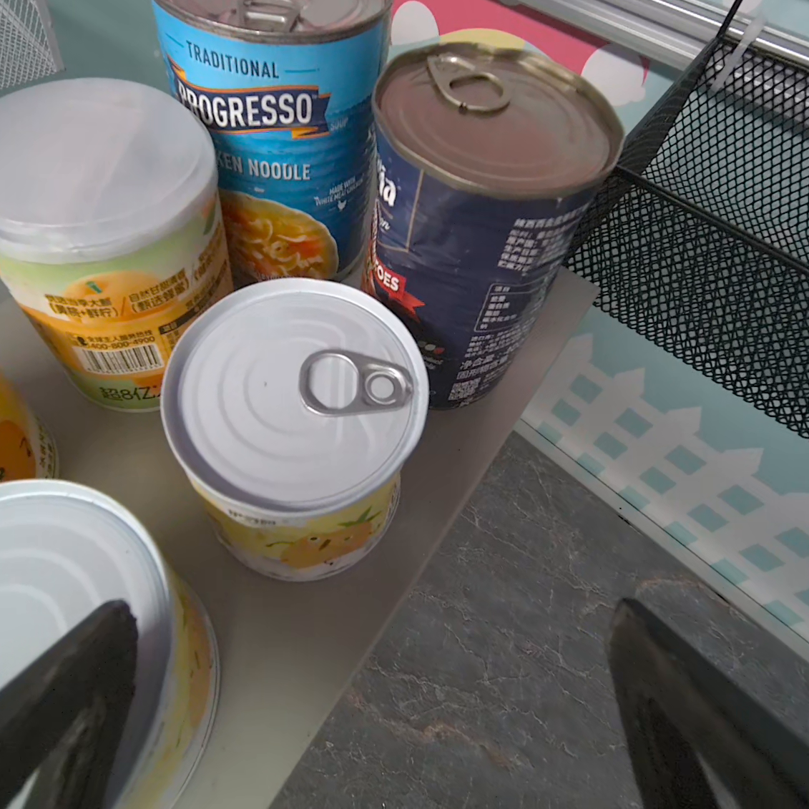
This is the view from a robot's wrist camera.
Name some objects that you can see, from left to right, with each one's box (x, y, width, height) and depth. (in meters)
1. plastic lidded can: [163, 279, 264, 302], 0.135 m
2. blue soup can: [366, 44, 258, 364], 0.130 m

